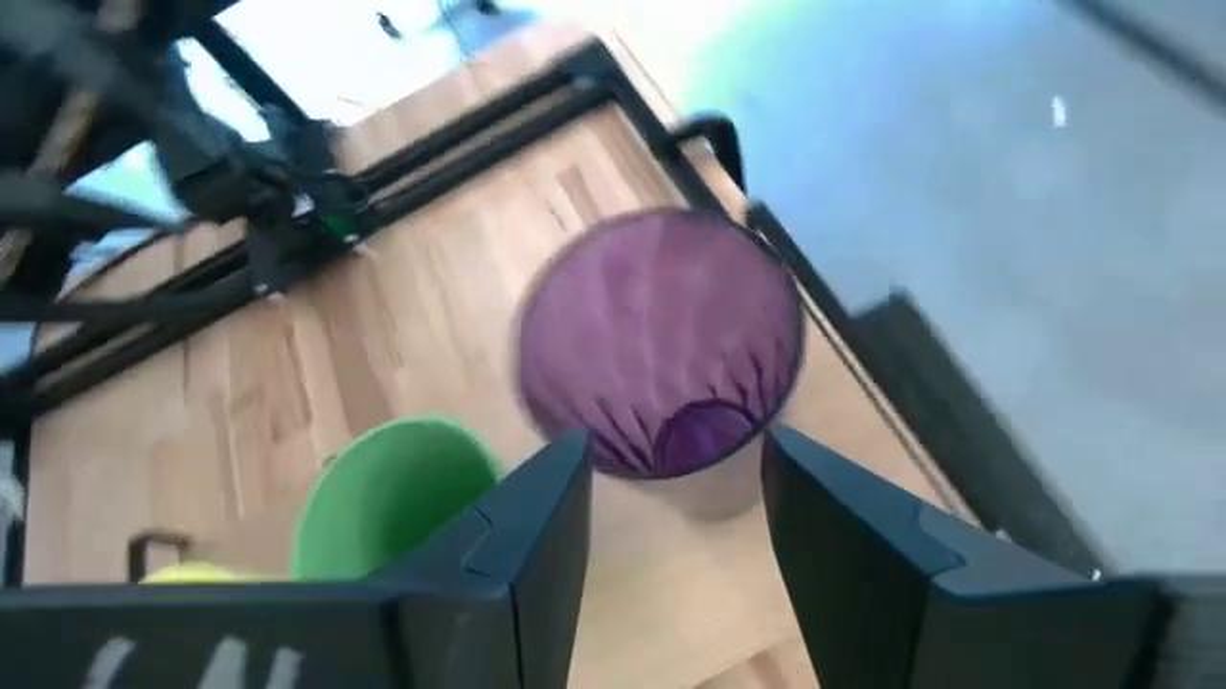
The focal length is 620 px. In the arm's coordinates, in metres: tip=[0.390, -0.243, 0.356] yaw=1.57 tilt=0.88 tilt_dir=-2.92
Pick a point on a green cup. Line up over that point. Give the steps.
Green cup: pixel (414, 469)
Where the gripper would land: (764, 593)
Error right in the image ≈ -0.132 m
Error up in the image ≈ 0.040 m
Image right, in the arm's axes = (cos(yaw), sin(yaw)) = (cos(1.57), sin(1.57)) = (0.001, 1.000)
Image up, in the arm's axes = (-sin(yaw), cos(yaw)) = (-1.000, 0.001)
Move = error right · image right + error up · image up = -0.132 · (0.001, 1.000) + 0.040 · (-1.000, 0.001) = (-0.040, -0.132) m
Goal = tip + move = (0.390, -0.243) + (-0.040, -0.132) = (0.350, -0.375) m
Distance to move = √((-0.040)² + (-0.132)²) = 0.138 m
Already lined up (within 0.02 m)? 0.138 ≥ 0.02, so no
